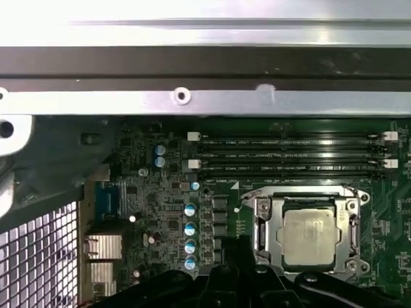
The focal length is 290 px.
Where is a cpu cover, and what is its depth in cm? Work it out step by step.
Position in the image: (349, 235)
Edges: (252, 232), (359, 232)
Span in pixels = 359 - 252 = 107 px
Actual span ~ 8.4 cm
Depth = focal length * actual span / span in pixels = 290 * 8.4 / 107 = 22.8 cm
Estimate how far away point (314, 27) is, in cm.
25.2
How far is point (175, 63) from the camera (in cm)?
7.7
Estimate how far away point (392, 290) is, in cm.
22.9
